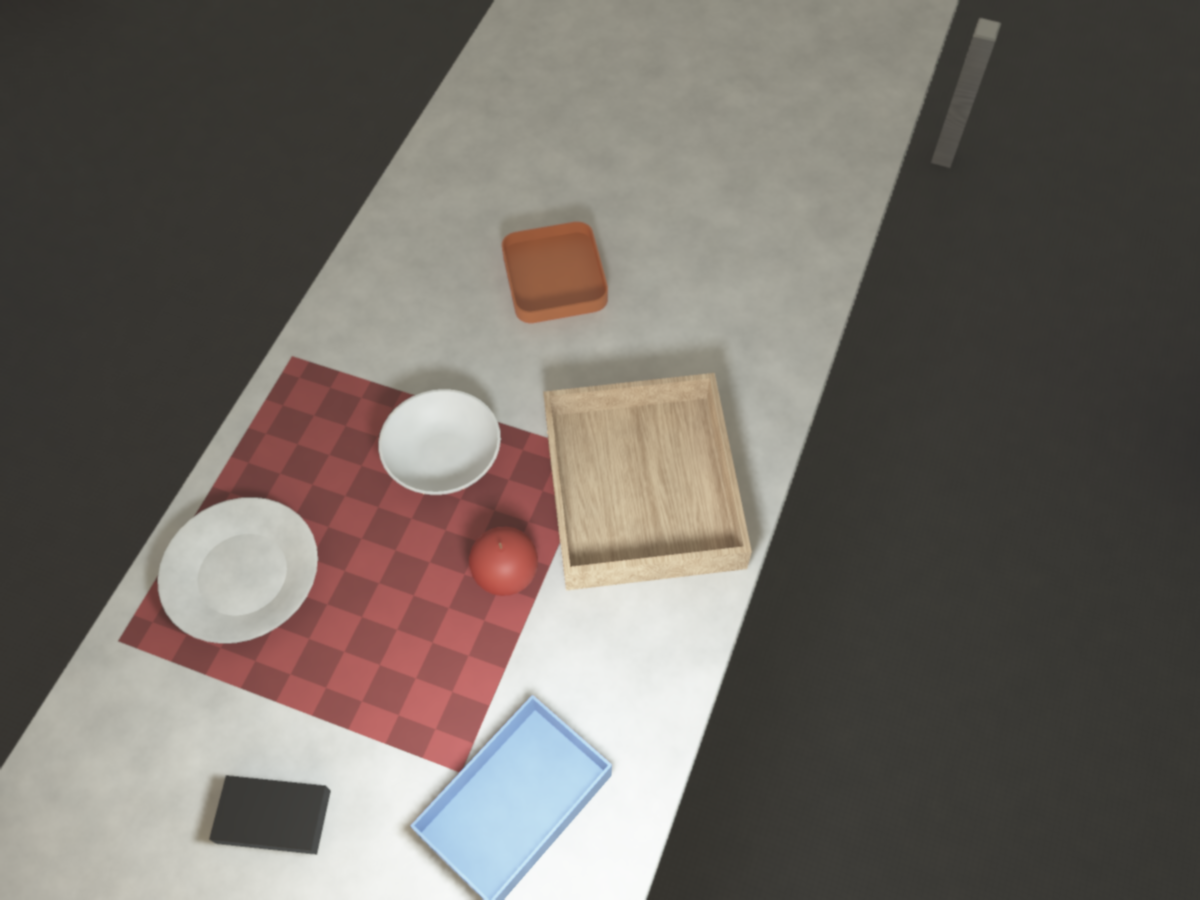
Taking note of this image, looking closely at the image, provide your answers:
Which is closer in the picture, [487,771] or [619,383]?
[487,771]

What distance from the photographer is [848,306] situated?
4.981ft

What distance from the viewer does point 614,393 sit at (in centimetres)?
140.9

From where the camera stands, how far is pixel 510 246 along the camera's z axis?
5.158 ft

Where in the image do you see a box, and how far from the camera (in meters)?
(270, 814), 1.175 meters

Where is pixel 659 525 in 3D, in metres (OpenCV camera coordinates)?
(0.071, 0.090, 1.358)

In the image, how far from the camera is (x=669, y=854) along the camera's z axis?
1.99 m

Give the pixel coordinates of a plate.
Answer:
(237, 570)

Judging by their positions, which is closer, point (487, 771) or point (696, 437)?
point (487, 771)

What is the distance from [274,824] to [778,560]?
51.30 inches

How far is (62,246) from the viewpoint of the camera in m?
2.69

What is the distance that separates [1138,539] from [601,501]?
4.613ft

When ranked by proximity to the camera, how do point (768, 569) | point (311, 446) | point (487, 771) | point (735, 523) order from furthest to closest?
point (768, 569), point (311, 446), point (735, 523), point (487, 771)

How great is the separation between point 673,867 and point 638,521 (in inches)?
35.15

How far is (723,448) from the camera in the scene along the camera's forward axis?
4.460 ft

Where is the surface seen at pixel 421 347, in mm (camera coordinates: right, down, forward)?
(-233, -134, 1494)

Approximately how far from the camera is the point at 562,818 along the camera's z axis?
45.29 inches

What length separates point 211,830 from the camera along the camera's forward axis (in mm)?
1168

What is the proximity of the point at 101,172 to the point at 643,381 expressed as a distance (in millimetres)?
1982
